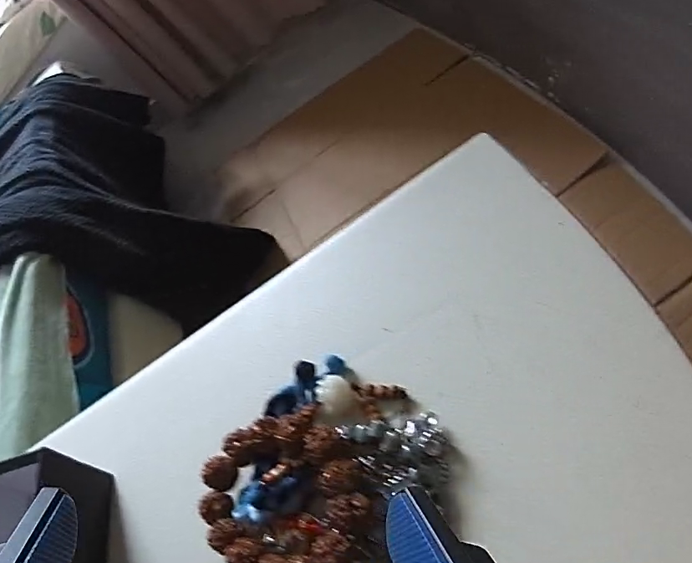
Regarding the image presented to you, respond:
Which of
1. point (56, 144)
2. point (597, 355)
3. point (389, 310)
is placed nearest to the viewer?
point (597, 355)

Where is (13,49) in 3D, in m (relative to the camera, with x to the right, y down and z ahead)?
(-0.948, -0.764, 1.228)

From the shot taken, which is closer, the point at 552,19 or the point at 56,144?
the point at 552,19

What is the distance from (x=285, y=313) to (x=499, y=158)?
0.503 ft

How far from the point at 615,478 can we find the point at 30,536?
0.194 m

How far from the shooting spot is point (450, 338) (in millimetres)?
240

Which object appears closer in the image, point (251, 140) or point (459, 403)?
point (459, 403)

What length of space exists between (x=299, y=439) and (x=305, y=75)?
50.57 inches

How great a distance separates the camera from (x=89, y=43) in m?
1.274

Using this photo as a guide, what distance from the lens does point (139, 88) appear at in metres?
1.370

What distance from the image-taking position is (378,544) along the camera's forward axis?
0.646 ft

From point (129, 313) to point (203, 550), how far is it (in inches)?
21.97

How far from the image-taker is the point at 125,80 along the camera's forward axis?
137.3 centimetres

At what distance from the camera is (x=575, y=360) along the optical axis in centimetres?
20.5

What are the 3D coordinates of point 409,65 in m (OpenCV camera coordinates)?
(0.170, -0.508, 1.144)

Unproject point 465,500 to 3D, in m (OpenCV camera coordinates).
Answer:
(0.053, 0.087, 0.196)

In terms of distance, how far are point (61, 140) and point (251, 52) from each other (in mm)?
789

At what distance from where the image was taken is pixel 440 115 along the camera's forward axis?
100.6cm

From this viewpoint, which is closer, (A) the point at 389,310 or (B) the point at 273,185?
(A) the point at 389,310

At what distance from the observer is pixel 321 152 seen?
112.3 centimetres

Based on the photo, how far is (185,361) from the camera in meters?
0.316

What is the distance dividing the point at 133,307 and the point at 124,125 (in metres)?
0.527

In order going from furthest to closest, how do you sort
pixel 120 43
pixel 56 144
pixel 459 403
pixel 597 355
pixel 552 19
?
pixel 120 43 > pixel 56 144 > pixel 552 19 > pixel 459 403 > pixel 597 355
